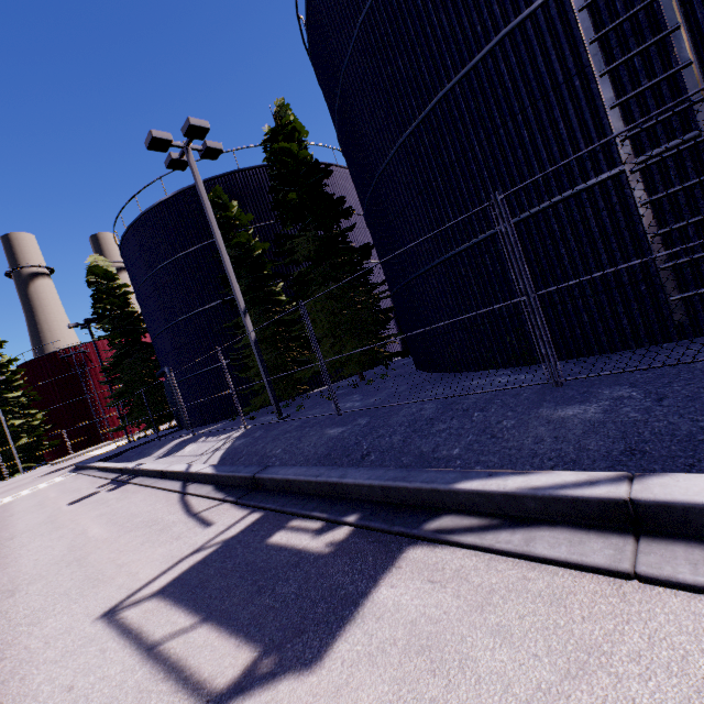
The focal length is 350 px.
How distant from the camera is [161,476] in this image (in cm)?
948

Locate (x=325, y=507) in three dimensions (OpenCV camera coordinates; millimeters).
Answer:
(-318, 1838, 4156)

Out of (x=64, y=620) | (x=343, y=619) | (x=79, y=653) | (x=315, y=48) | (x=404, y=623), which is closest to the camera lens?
(x=404, y=623)

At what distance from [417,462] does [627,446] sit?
2516 millimetres

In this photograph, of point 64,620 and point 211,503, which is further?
point 211,503

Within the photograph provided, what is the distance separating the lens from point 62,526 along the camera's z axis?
8.04m

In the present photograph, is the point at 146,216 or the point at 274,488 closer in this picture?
the point at 274,488

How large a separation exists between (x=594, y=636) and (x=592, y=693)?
11.6 inches

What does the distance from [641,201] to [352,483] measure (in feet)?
19.6

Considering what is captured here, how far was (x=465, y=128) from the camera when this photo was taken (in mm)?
7254

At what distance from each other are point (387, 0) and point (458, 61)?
258 centimetres

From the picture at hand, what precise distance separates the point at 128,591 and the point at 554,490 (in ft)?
14.8

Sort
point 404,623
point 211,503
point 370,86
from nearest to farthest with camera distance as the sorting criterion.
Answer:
point 404,623, point 211,503, point 370,86

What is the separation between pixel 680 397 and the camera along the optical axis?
12.5 ft

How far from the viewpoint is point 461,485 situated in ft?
10.3

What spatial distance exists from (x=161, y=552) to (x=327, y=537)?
8.56 feet

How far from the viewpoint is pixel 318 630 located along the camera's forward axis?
2424 millimetres

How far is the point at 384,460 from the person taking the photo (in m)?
5.60

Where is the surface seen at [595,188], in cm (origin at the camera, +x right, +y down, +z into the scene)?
(414, -277, 598)

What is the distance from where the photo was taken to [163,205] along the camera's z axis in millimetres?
18766

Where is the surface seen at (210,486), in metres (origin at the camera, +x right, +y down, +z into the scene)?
(-2.73, 2.61, 6.81)

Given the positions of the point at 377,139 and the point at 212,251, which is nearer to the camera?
the point at 377,139

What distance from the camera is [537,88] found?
6172 mm
